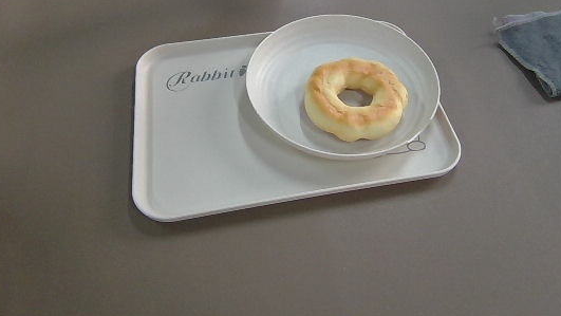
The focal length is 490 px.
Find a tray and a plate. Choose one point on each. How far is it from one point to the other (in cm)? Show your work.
Tray: pixel (195, 160), depth ≈ 46.4 cm
Plate: pixel (281, 80), depth ≈ 52.7 cm
Gap in the image plane ≈ 11.0 cm
Depth gap = 52.7 - 46.4 = 6.3 cm
Distance = sqrt(gap in the image plane^2 + depth gap^2) = sqrt(11.0^2 + 6.3^2) = 12.7 cm
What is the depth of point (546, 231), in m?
0.431
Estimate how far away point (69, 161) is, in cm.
46.2
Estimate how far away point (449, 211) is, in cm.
44.0
